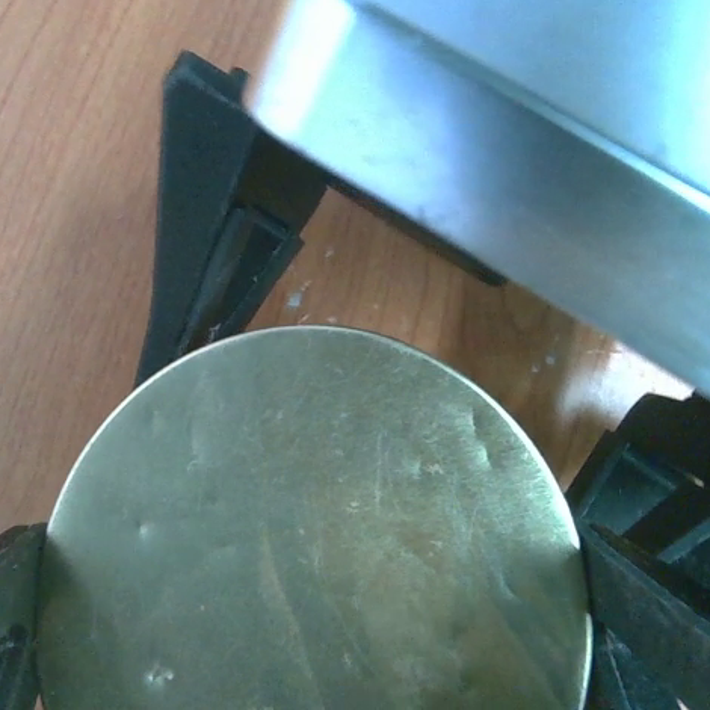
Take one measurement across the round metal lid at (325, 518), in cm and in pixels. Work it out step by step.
Real size: about 7.8 cm
Edge pixels: (53, 518), (570, 518)
Size in pixels = 570 - 53 = 517 px
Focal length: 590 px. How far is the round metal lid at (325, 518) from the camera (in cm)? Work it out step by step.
Depth = focal length * real size / size in pixels = 590 * 7.8 / 517 = 8.9 cm
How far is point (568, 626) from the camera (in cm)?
8.4
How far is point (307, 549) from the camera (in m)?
0.088
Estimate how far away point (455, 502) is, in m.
0.088
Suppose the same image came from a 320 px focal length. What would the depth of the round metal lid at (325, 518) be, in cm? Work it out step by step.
Depth = focal length * real size / size in pixels = 320 * 7.8 / 517 = 4.8 cm
